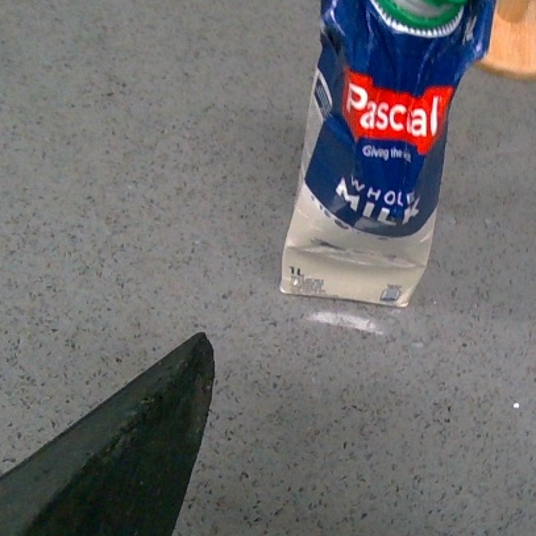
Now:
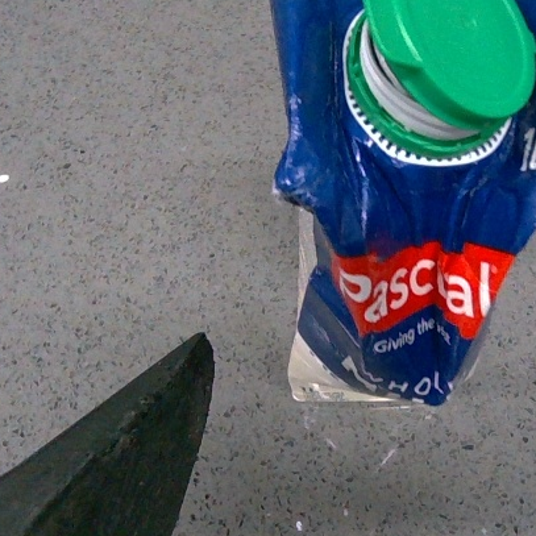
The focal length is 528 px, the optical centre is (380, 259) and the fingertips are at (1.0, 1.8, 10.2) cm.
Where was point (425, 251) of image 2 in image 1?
[401, 98]
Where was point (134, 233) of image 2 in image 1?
[162, 152]
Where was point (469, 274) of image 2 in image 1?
[425, 106]
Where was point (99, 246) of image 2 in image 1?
[131, 158]
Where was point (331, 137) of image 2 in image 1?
[354, 5]
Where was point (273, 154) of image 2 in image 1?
[283, 108]
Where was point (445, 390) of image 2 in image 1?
[404, 202]
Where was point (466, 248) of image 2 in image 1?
[425, 92]
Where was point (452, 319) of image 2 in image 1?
[413, 140]
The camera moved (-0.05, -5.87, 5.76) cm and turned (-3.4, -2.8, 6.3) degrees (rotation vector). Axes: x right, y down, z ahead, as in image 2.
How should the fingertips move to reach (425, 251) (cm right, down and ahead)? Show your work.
Same point in image 1: (401, 98)
Lens distortion: small
Corrected for the turn = (401, 98) rotated by (3.4, 2.8, -6.3) degrees = (408, 60)
Parallax in y = 60 - 251 = -191 px
Pixels from centre = 60 - 259 = -199 px
Depth = (focal length · move down - pixels from centre · move ahead) / parallax = (528 · (-5.87) - (-199) · 5.76) / (-191) = (-3099.36 - (-1146.24)) / (-191) = -1953.12 / (-191) = 10.2 cm
Right of the camera = (x - centre x) · depth / focal length = (425 - 380) · 10.2 / 528 = 0.9 cm
Down from the camera = (y - centre y) · depth / focal length = (251 - 259) · 10.2 / 528 = -0.2 cm
From the fingertips = (right, down, depth) - fingertips = (0.9, -0.2, 10.2) - (1.0, 1.8, 10.2) = (-0.1, -2.0, 0.0) cm
Between the fingers? maybe
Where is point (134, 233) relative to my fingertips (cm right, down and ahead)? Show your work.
Same point in image 1: (162, 152)
Lens distortion: small
Corrected for the turn = (162, 152) rotated by (3.4, 2.8, -6.3) degrees = (177, 145)
Parallax in y = 145 - 233 = -88 px
Pixels from centre = 145 - 259 = -114 px
Depth = (focal length · move down - pixels from centre · move ahead) / parallax = (528 · (-5.87) - (-114) · 5.76) / (-88) = (-3099.36 - (-656.64)) / (-88) = -2442.72 / (-88) = 27.8 cm
Right of the camera = (x - centre x) · depth / focal length = (134 - 380) · 27.8 / 528 = -13.0 cm
Down from the camera = (y - centre y) · depth / focal length = (233 - 259) · 27.8 / 528 = -1.4 cm
From the fingertips = (right, down, depth) - fingertips = (-13.0, -1.4, 27.8) - (1.0, 1.8, 10.2) = (-14.0, -3.2, 17.6) cm
Between the fingers? no
